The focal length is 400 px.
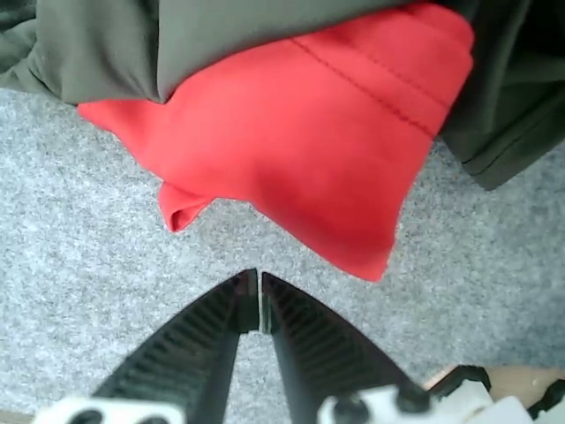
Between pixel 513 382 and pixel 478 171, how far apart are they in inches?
5.07

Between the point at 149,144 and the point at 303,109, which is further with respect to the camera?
the point at 149,144

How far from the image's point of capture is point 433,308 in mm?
204

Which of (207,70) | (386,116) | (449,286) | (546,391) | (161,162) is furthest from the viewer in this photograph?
(546,391)

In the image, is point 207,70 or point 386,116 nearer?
point 386,116

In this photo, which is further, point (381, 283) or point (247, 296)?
point (381, 283)

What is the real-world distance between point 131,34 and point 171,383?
0.111 m

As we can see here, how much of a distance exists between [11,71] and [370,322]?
0.194 m

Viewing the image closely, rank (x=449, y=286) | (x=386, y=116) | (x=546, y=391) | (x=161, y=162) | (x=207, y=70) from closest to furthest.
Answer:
(x=386, y=116)
(x=207, y=70)
(x=161, y=162)
(x=449, y=286)
(x=546, y=391)

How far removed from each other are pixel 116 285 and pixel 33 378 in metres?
0.087

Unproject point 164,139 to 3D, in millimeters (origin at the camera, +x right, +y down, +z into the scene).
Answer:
(-43, -27, 147)

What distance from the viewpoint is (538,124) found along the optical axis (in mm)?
164

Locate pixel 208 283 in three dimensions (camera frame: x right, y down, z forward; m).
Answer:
(-0.038, 0.037, 0.209)

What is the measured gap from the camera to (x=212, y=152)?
0.406 ft

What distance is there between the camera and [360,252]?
12.0cm

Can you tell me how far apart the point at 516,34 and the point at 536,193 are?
10.9cm

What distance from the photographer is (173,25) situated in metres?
0.117

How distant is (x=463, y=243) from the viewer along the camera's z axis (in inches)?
7.57

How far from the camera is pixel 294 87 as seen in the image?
103 millimetres

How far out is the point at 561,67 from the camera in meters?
0.110

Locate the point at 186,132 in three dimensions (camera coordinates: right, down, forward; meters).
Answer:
(-0.031, -0.026, 0.131)

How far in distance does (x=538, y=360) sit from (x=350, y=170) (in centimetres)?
18.1

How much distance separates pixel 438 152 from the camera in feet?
0.588
